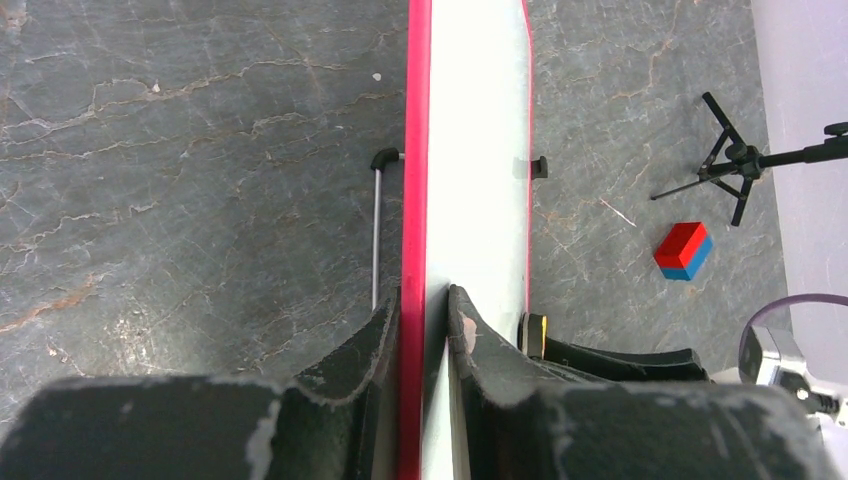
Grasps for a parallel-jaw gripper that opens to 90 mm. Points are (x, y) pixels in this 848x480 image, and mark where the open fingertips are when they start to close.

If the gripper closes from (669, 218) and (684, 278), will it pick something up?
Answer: Yes

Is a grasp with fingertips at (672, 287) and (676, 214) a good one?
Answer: Yes

